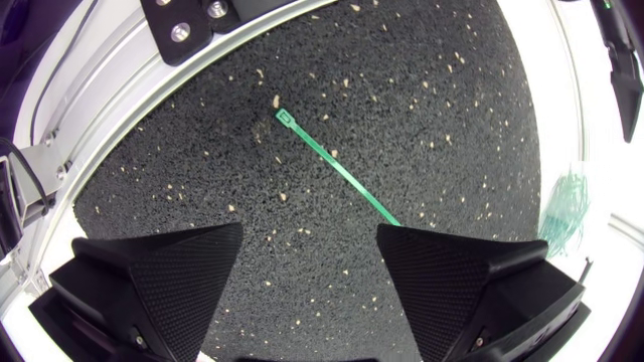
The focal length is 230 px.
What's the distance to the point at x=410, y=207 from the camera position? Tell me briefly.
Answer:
Around 203 mm.
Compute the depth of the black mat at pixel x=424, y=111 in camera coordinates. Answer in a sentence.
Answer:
It's roughly 184 mm from the lens.
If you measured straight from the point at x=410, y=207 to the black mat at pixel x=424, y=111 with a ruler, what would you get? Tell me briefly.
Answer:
Looks like 91 mm.
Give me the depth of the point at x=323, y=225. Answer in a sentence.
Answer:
The camera is 194 mm from the point at x=323, y=225.
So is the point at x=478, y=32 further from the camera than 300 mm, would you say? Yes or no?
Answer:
no
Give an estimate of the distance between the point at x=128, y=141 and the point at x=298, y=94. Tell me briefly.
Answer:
Just about 154 mm.
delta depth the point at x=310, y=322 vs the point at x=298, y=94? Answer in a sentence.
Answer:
Depth difference is 55 mm.
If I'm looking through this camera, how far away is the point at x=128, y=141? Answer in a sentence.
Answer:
The depth is 151 mm.
